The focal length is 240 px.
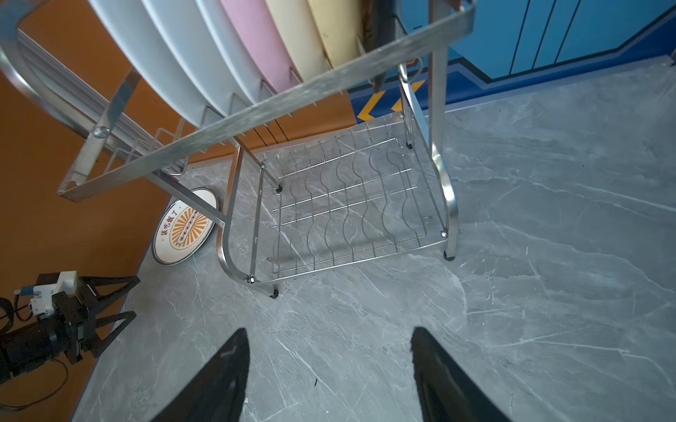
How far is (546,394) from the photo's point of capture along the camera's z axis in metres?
0.268

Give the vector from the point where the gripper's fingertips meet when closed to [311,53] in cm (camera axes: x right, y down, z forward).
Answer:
(-1.0, -13.9, 5.5)

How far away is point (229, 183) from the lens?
0.402 meters

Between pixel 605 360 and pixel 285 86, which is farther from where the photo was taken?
pixel 605 360

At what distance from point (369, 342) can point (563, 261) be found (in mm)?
285

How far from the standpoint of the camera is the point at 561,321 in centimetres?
29.3

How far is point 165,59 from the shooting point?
5.50 inches

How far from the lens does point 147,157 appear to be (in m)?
0.154

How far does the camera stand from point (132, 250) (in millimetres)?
650

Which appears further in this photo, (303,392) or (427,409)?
(303,392)

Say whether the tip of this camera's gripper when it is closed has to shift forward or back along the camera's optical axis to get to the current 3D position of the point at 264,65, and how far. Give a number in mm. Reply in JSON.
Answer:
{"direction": "forward", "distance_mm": 56}

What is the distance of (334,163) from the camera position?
0.549 m

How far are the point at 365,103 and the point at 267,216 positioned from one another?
33.7 centimetres

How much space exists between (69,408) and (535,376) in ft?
2.726

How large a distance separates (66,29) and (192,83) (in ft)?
1.945

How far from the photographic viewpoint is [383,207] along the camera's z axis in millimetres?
450

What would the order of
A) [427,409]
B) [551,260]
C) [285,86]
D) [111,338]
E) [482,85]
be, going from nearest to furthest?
1. [427,409]
2. [285,86]
3. [551,260]
4. [111,338]
5. [482,85]

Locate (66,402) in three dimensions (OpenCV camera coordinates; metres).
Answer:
(-0.542, 0.383, 0.488)

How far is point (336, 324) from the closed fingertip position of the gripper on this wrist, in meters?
0.315

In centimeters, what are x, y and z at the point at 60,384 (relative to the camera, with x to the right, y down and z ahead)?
(-55.3, 34.8, 48.7)

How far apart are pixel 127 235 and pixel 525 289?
2.876ft

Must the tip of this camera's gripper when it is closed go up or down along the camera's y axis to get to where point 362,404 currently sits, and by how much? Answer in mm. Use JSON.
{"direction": "down", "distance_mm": 204}

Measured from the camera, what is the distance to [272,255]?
1.595ft

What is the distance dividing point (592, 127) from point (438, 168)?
33.1 cm

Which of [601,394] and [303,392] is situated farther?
[303,392]

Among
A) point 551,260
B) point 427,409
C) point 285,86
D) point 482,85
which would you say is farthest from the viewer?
point 482,85

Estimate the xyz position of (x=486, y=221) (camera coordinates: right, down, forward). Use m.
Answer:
(0.248, 0.025, 0.376)
